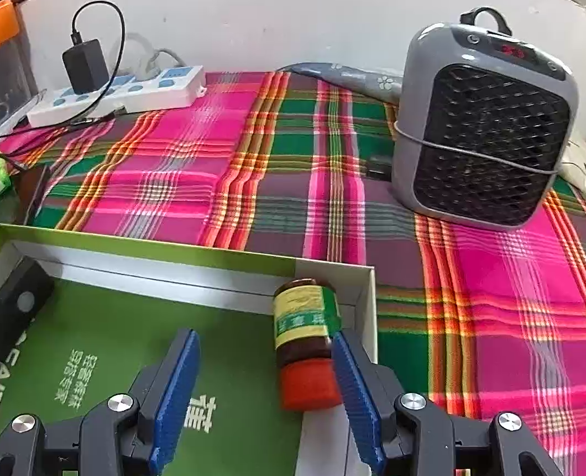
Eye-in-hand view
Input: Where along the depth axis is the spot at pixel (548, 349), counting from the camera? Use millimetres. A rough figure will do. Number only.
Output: 159
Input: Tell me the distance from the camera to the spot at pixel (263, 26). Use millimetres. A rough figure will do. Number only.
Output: 385
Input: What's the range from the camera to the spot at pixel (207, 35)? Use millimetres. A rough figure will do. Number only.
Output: 400
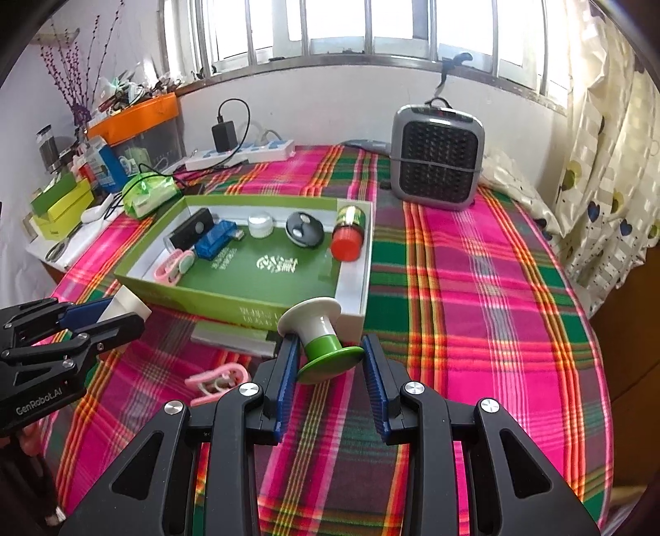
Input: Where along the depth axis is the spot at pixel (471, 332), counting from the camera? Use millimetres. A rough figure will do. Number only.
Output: 178
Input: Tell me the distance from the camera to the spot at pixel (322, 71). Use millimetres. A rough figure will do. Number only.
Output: 418
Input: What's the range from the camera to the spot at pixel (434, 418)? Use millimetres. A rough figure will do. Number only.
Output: 62
